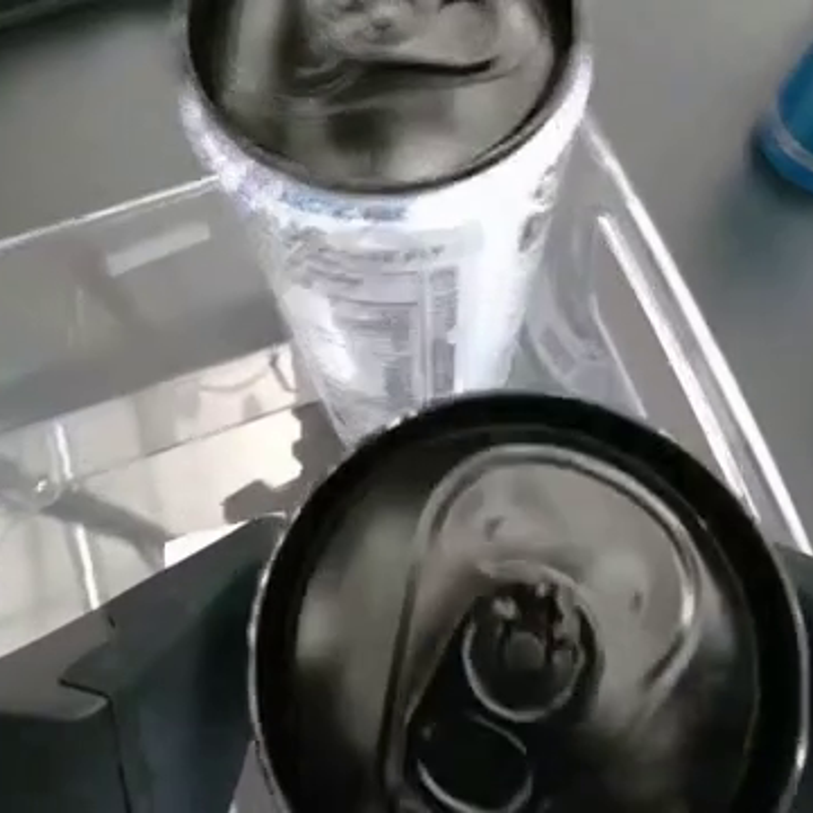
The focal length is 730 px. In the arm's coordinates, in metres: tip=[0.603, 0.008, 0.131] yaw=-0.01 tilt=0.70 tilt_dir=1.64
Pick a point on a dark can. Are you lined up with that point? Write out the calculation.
Dark can: pixel (531, 628)
Spot straight below the gripper: (489, 535)
Error right in the image ≈ 0.003 m
Error up in the image ≈ -0.015 m
Image right, in the arm's axes = (cos(yaw), sin(yaw)) = (cos(-0.01), sin(-0.01)) = (1.000, -0.010)
Image up, in the arm's axes = (-sin(yaw), cos(yaw)) = (0.010, 1.000)
Move = error right × image right + error up × image up = 0.003 × (1.000, -0.010) + (-0.015) × (0.010, 1.000) = (0.003, -0.015) m
New position = tip + move = (0.603, 0.008) + (0.003, -0.015) = (0.606, -0.007) m
Length of the move = √(0.003² + (-0.015)²) = 0.015 m
Lined up (within 0.02 m)? 0.015 < 0.02, so yes
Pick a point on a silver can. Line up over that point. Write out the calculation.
Silver can: pixel (385, 111)
Spot straight below the gripper: (489, 535)
Error right in the image ≈ -0.012 m
Error up in the image ≈ 0.049 m
Image right, in the arm's axes = (cos(yaw), sin(yaw)) = (cos(-0.01), sin(-0.01)) = (1.000, -0.010)
Image up, in the arm's axes = (-sin(yaw), cos(yaw)) = (0.010, 1.000)
Move = error right × image right + error up × image up = -0.012 × (1.000, -0.010) + 0.049 × (0.010, 1.000) = (-0.012, 0.049) m
New position = tip + move = (0.603, 0.008) + (-0.012, 0.049) = (0.591, 0.057) m
Length of the move = √((-0.012)² + 0.049²) = 0.050 m
Lined up already (within 0.02 m)? 0.050 ≥ 0.02, so no
